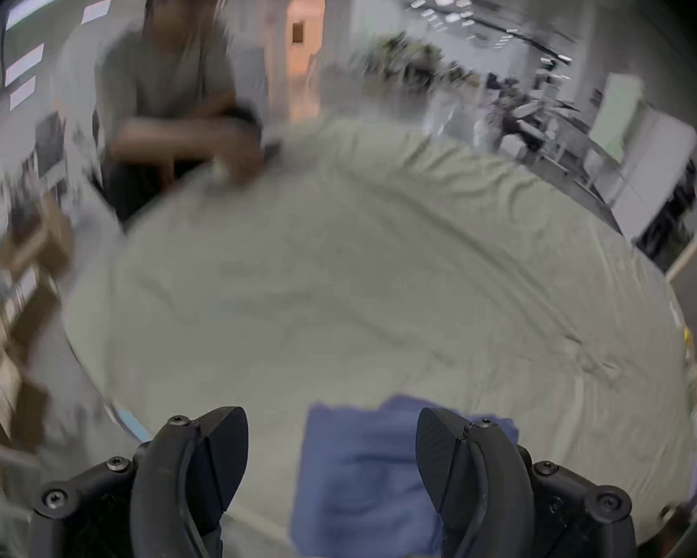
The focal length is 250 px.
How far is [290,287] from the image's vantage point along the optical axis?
35.5cm

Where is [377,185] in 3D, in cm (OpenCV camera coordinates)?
(6.6, -21.0, 53.3)

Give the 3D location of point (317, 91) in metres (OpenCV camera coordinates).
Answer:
(-0.501, -3.432, 3.715)

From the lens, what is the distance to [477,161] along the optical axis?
2.285 ft

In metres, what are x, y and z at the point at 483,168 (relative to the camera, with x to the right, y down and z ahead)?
(0.421, -0.348, 0.662)

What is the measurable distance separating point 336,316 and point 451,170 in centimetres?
54.9

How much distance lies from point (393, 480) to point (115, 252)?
694 millimetres

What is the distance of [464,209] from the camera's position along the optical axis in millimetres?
496

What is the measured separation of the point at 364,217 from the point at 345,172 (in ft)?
0.604

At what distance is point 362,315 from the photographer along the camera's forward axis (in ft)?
1.083

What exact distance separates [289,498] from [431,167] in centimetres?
74.3

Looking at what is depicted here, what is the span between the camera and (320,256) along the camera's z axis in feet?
1.296

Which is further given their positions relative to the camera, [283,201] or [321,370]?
[283,201]

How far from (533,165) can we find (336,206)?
115.02 inches

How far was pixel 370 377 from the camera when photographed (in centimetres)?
27.9

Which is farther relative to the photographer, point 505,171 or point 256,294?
point 505,171

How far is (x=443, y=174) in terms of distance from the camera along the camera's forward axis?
0.596 m

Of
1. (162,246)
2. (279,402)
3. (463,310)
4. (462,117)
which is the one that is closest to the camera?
(279,402)

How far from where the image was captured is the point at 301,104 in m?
3.051

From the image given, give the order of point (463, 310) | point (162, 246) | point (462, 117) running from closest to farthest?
1. point (463, 310)
2. point (162, 246)
3. point (462, 117)

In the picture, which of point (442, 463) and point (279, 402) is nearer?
point (442, 463)

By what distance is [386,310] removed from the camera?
0.335m

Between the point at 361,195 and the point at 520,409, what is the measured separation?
47.0 centimetres
